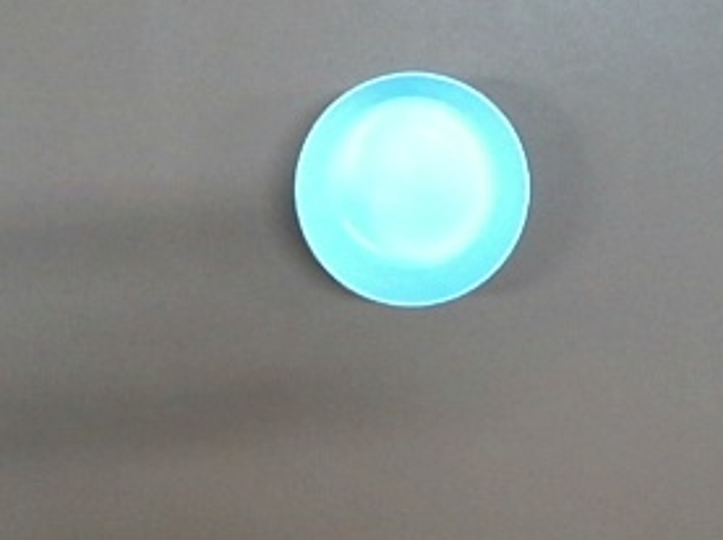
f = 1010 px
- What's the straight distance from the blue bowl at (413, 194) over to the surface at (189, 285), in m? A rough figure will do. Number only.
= 0.14
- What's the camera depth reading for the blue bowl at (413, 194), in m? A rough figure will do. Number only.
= 0.56
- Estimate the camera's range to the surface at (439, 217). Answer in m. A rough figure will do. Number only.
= 0.56
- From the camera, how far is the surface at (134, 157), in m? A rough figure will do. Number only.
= 0.57
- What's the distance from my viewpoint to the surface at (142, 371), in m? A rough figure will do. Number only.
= 0.59
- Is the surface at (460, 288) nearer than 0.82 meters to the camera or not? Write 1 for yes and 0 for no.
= 1
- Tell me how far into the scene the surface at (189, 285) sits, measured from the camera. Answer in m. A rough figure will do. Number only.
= 0.58
